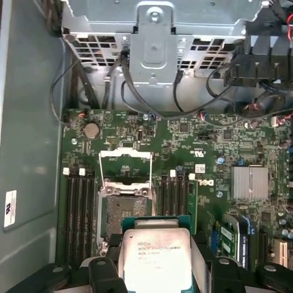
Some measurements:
1. depth from camera for the cpu cover at pixel (126, 152)
Answer in cm. A rough figure will do.
32cm.
2. Work out how far the surface at (169, 118) is from the camera's viewpoint. Answer in cm. A rough figure will do.
31cm.
3. Which is closer to where the photo was taken from, the surface at (269, 25) or the surface at (252, 117)?
The surface at (269, 25).
4. nearer the camera? the surface at (103, 277) or the surface at (166, 96)
The surface at (103, 277).
